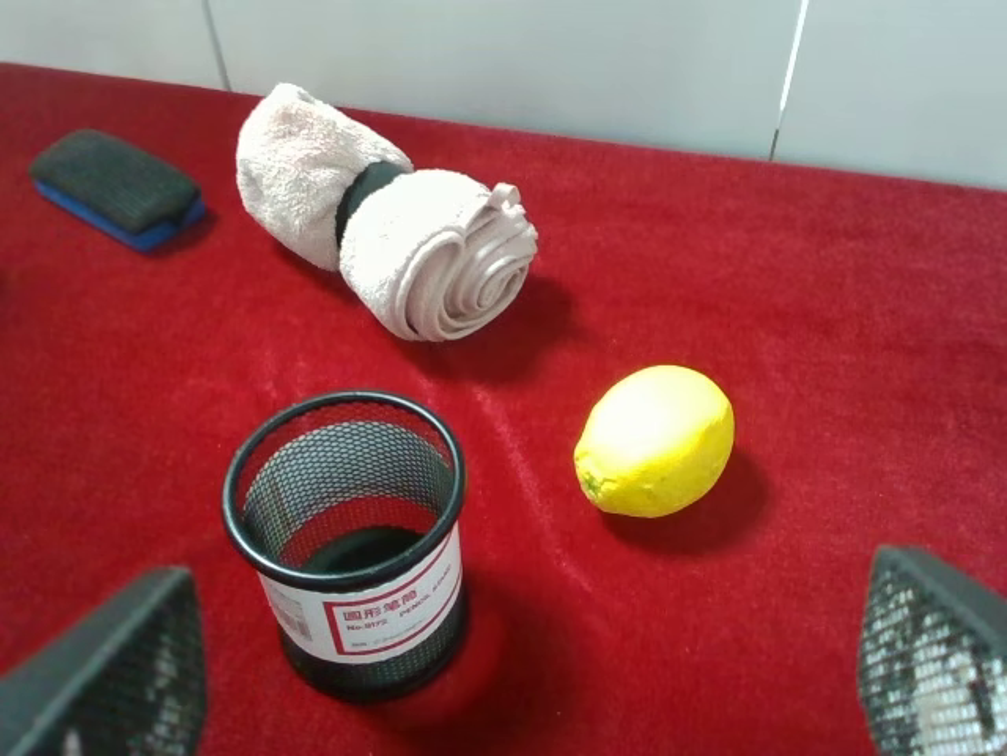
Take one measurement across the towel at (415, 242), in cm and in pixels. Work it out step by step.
True size ≈ 17.3 cm
Endpoints: (238, 161), (518, 290)
Size in pixels = √((518 - 238)² + (290 - 161)²) = 308 px
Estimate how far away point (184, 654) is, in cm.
10.6
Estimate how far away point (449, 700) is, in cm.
39.5
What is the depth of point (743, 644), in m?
0.41
